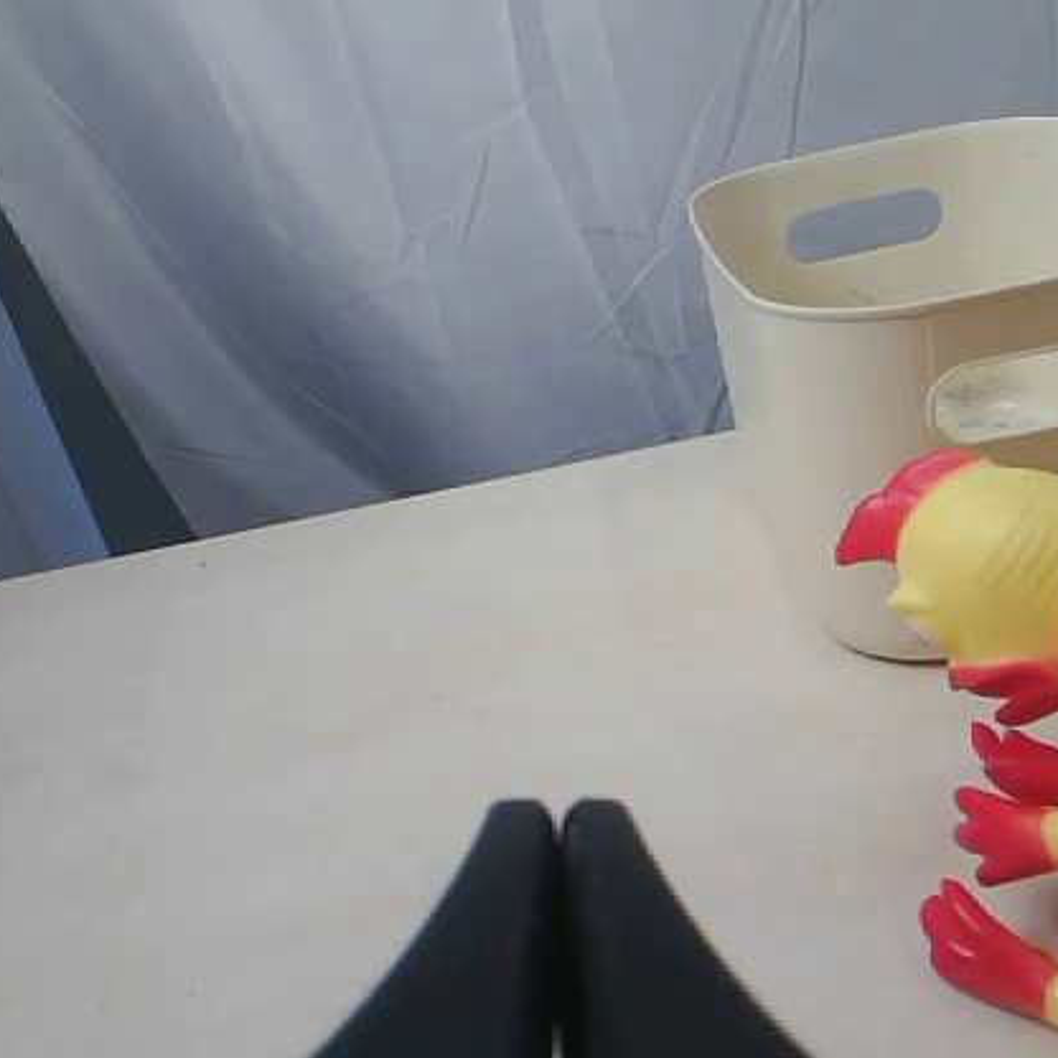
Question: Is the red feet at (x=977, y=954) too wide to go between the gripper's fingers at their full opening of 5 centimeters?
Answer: No

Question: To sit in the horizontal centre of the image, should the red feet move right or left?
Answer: left

